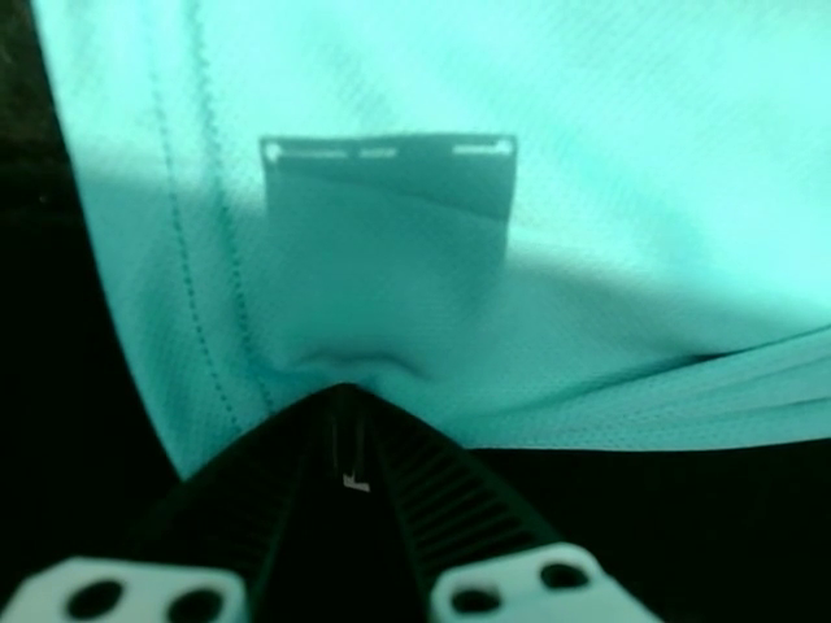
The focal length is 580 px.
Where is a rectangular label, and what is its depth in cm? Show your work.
Position in the image: (390, 182)
Endpoints: (252, 258), (504, 258)
Size in the image = 504 - 252 = 252 px
Real size ≈ 4.8 cm
Depth = focal length × real size / size in the image = 580 × 4.8 / 252 = 11.0 cm
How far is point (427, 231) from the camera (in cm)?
11.2
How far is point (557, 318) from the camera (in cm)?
12.1
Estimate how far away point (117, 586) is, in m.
0.071
